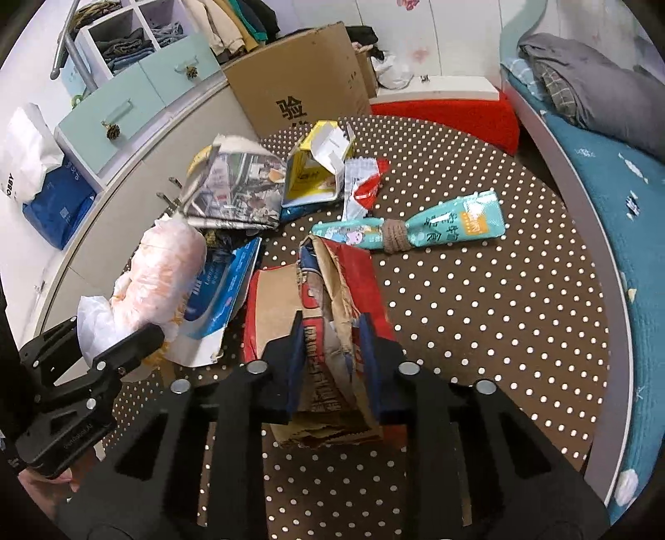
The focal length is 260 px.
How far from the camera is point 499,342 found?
0.122m

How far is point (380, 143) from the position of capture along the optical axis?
0.882 ft

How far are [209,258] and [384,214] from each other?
0.158 m

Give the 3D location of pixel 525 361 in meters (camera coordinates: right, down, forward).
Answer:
(0.112, 0.062, 0.109)

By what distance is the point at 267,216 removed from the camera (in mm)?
216

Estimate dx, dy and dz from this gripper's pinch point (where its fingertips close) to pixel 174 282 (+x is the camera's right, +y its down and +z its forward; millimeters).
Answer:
(-99, -20, 6)

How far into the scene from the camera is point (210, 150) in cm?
26.1

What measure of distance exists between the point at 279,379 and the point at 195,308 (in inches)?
5.98

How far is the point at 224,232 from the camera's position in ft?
0.702

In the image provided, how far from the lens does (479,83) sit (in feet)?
3.212

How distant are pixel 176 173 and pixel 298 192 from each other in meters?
0.711

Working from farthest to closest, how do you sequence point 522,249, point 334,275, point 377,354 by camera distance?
1. point 522,249
2. point 334,275
3. point 377,354

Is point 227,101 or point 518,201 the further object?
point 227,101

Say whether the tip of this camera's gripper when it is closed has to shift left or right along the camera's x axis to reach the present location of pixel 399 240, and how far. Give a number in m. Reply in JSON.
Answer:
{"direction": "right", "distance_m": 0.044}

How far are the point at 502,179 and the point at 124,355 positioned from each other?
0.312 meters

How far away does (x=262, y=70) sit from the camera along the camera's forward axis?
2.461 ft

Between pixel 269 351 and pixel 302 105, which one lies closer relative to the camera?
pixel 269 351

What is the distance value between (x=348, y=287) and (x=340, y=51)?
100.1 centimetres

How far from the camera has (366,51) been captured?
96.6cm

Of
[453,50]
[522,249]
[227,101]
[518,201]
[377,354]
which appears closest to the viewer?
[377,354]

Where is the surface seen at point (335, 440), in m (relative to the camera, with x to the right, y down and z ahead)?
(0.001, 0.082, 0.092)

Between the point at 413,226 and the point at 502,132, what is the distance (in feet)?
4.341

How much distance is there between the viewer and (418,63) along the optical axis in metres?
1.119

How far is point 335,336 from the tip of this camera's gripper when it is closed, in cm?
2.6

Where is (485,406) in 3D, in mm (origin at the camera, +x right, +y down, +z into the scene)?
(43, 43, 54)

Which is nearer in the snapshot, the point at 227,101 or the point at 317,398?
the point at 317,398

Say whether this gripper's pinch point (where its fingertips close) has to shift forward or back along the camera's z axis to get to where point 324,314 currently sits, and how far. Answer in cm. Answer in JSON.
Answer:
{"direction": "back", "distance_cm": 2.2}
